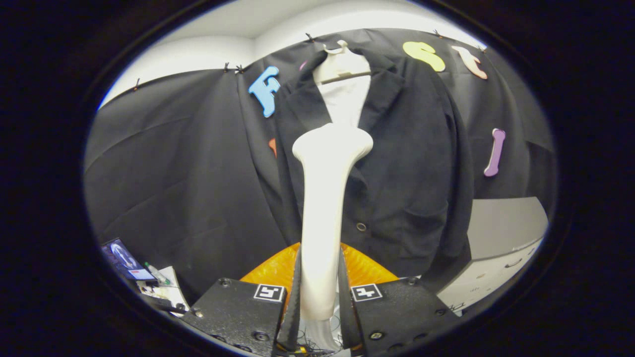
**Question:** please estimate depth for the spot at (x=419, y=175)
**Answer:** 258 millimeters

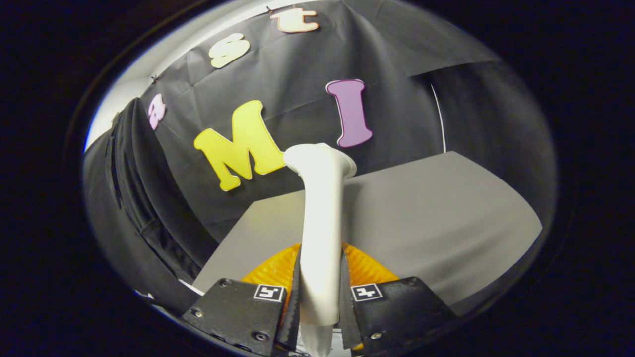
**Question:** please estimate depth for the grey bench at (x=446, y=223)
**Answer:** 115 millimeters

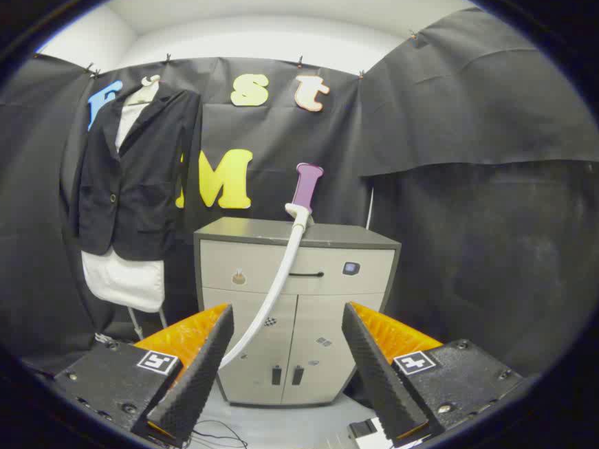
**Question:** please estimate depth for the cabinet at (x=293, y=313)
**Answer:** 525 millimeters

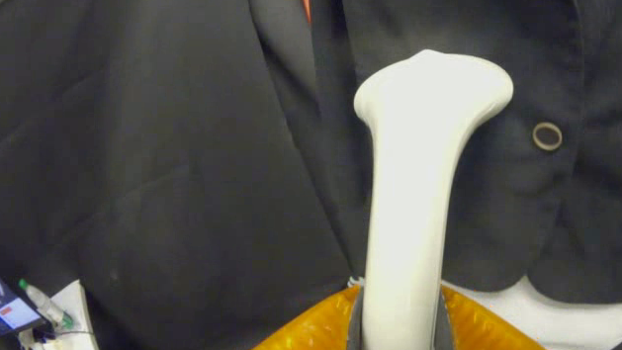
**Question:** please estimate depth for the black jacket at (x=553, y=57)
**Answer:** 153 millimeters

